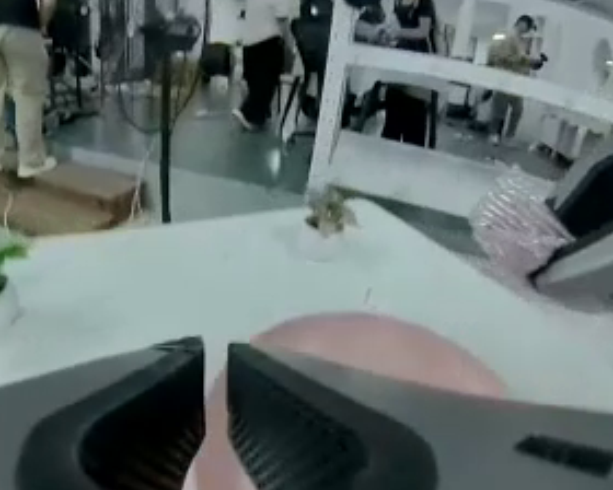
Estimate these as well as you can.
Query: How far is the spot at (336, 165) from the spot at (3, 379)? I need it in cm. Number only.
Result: 104.7
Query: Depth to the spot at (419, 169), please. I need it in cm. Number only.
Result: 122.2
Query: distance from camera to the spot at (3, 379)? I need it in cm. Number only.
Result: 19.3
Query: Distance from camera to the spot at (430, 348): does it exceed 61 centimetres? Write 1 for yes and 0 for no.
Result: 0
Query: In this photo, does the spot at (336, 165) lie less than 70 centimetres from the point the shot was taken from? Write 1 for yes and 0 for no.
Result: 0
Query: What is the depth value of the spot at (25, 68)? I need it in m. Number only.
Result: 1.277
